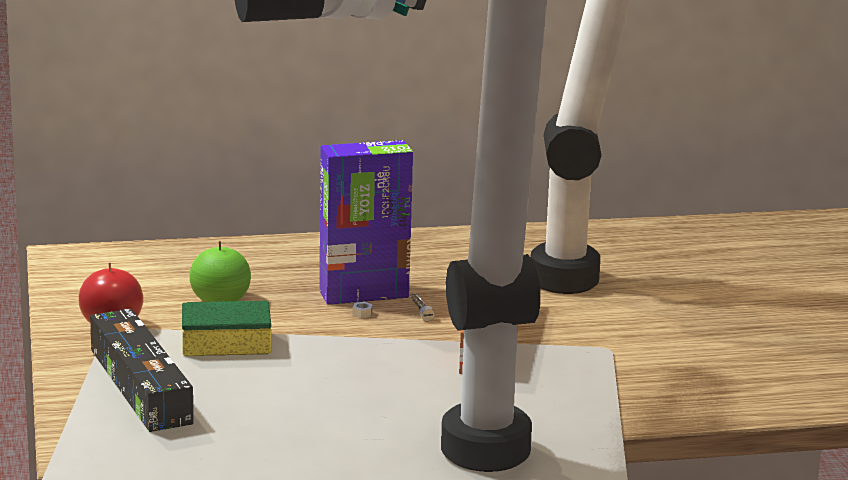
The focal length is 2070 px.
If I'm looking through this camera, how far away is pixel (422, 320)? Round it.
Answer: 2.2 m
Which object, the box near (365, 221) or pixel (128, 215), has more distance to the camera?
Answer: Pixel (128, 215)
What's the straight distance from the bolt near (424, 309) over to pixel (98, 360)? Round it.
Answer: 0.3 m
Depth reading at the nut near (362, 310)? Round it.
Answer: 2.2 m
What's the z-distance of the bolt near (424, 309) from the camera? Round it.
Answer: 2.2 m
checking depth order, pixel (119, 235) or pixel (98, 360) nearer the camera?
Answer: Pixel (98, 360)
